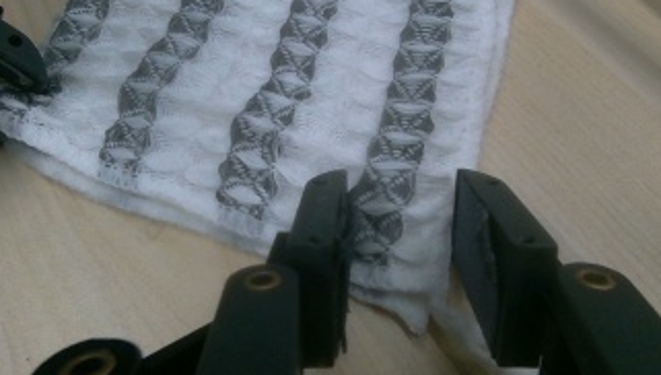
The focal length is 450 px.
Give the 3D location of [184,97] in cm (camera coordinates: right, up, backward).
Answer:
(-4.1, 2.5, -12.9)

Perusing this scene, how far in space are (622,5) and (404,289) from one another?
0.11m

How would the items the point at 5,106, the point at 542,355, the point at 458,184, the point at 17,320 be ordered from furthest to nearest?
the point at 5,106, the point at 17,320, the point at 458,184, the point at 542,355

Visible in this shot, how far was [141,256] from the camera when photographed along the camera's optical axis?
11.5 cm

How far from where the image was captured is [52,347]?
0.11 meters

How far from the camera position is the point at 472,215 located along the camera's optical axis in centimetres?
8.1

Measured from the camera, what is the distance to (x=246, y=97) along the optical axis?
0.13 meters

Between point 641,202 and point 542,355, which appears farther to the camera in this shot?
point 641,202

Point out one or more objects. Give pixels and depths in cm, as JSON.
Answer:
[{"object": "towel", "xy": [285, 85], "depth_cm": 12.8}]

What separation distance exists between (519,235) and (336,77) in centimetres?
7.7

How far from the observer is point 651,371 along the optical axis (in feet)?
0.16

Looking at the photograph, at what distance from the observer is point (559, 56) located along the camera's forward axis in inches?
5.02

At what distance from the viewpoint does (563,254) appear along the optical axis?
0.343 ft

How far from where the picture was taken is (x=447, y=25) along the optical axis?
13.1 centimetres

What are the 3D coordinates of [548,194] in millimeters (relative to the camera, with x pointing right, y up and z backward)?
(56, -2, -111)

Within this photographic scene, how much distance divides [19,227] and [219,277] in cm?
5.6

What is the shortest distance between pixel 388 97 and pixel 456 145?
0.02 m

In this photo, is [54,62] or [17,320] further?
[54,62]
